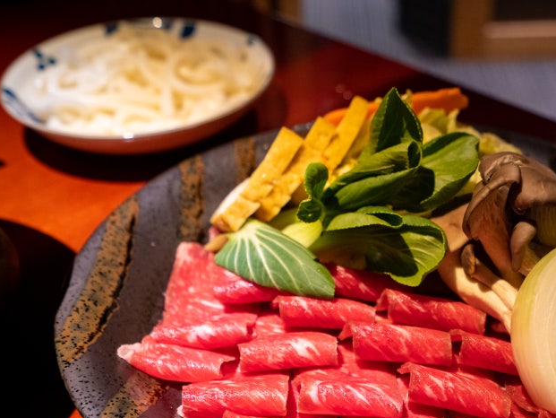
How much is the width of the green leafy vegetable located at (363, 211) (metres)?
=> Approx. 0.067 meters.
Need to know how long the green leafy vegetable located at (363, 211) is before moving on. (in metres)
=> Approx. 0.121 meters.
